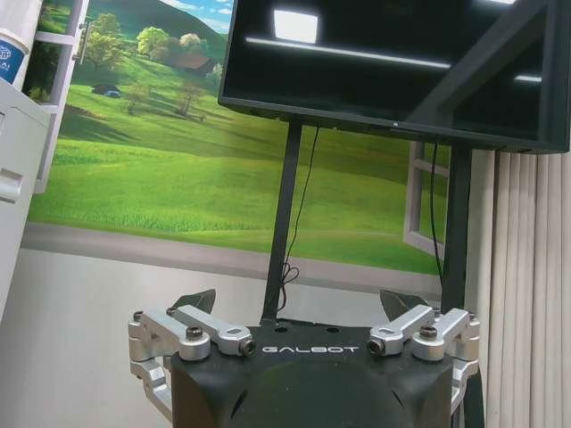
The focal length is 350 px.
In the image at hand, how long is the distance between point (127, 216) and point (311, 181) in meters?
0.601

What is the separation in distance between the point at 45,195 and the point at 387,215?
1096 millimetres

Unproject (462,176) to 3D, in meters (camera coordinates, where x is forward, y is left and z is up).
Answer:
(1.032, -0.540, 0.121)

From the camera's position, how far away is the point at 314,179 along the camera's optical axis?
1154 mm

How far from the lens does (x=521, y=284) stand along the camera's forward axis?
3.286 ft

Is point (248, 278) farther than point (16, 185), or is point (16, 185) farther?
point (248, 278)

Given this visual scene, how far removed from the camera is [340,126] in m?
0.967

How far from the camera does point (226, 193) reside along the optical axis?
112.9cm

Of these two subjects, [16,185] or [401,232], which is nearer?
[16,185]

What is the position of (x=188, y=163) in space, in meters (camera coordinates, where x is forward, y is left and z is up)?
(1.134, 0.299, 0.173)

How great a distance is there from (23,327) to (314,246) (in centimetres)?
91.6

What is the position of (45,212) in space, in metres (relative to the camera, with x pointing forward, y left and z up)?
(1.085, 0.735, 0.013)

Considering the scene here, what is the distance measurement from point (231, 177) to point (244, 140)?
13.3 cm

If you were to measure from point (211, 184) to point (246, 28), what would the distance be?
468 mm

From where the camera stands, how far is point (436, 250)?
1.139m

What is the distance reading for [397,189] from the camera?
1168mm

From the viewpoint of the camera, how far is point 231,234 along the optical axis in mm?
1114

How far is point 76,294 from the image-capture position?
1.063 metres

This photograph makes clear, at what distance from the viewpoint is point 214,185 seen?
1.130 meters

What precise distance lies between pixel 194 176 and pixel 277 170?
10.62 inches
